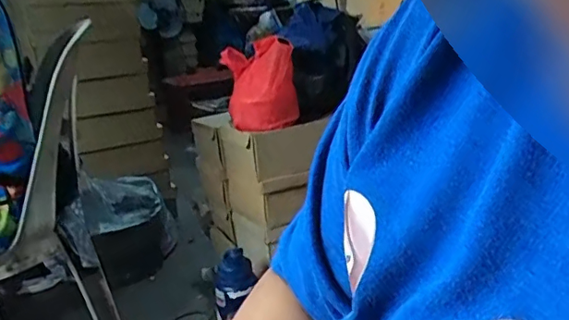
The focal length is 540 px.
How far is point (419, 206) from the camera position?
7.79 inches

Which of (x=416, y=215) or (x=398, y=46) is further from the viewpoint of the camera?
(x=398, y=46)

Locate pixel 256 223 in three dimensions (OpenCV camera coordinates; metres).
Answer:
(-0.065, 0.147, 1.255)

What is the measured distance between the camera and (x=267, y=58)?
3.656 ft

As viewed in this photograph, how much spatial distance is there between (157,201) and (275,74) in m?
0.804

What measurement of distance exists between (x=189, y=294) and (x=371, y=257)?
5.070 feet

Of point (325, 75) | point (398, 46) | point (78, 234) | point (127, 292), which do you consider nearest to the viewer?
point (398, 46)

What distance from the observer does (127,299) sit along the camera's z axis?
150.6 cm

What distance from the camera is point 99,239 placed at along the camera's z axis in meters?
1.527

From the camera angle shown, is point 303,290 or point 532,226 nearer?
point 532,226

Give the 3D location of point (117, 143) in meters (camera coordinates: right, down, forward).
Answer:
(-0.575, -0.056, 1.864)

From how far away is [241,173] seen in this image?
1.232 m

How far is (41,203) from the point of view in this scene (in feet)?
3.063

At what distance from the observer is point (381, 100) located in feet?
0.759

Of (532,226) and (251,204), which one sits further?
(251,204)

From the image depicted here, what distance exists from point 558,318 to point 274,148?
0.979 m

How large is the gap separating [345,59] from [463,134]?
106.9 cm

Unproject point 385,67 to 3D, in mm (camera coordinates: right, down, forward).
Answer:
(44, -40, 233)

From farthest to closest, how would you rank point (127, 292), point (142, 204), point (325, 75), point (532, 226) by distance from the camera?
point (142, 204) → point (127, 292) → point (325, 75) → point (532, 226)

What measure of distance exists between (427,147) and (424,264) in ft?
0.144

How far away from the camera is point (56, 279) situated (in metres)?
1.529

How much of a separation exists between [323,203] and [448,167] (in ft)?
0.363

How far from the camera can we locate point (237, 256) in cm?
106.8
